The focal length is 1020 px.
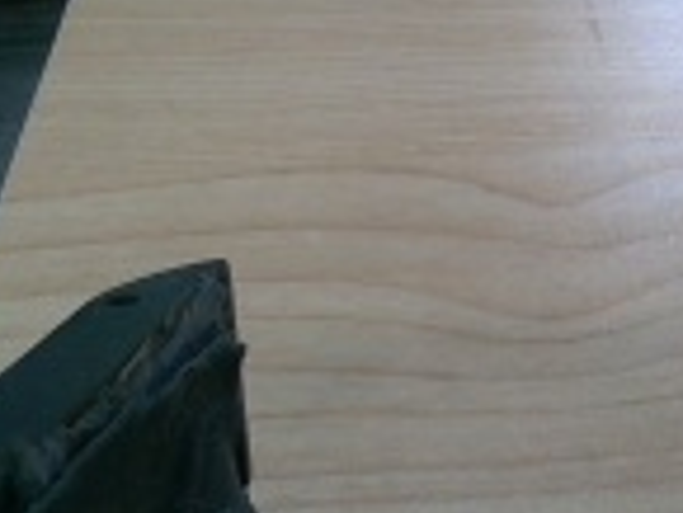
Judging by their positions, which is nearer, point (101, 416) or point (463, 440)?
point (101, 416)

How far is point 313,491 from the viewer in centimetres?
13.5

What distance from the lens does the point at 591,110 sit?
0.182 meters

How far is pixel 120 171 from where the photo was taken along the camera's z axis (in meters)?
0.185

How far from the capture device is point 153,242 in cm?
17.2

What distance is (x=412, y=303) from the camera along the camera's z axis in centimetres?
15.6

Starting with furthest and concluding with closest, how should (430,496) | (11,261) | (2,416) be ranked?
(11,261)
(430,496)
(2,416)

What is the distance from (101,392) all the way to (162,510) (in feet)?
0.039

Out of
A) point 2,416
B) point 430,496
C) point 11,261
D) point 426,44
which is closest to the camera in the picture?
point 2,416

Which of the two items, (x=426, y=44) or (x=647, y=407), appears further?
(x=426, y=44)

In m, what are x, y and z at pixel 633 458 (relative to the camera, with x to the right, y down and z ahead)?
(0.039, 0.027, 0.131)

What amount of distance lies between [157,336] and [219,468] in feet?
0.045

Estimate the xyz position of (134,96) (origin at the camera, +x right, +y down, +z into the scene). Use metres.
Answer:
(-0.036, -0.029, 0.200)

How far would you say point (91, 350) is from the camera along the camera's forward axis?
8.2 centimetres

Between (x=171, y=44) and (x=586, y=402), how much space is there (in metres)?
0.115

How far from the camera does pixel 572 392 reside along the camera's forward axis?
14.0cm

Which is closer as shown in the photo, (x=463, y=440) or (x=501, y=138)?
(x=463, y=440)

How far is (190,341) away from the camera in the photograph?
8.8 centimetres

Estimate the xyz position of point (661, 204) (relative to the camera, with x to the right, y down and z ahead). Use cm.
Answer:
(5.3, -0.9, 16.3)

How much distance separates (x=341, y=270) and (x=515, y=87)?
5.4 centimetres

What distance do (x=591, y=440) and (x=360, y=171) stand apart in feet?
0.217

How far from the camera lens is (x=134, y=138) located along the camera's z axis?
191mm

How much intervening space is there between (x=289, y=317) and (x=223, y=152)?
41mm
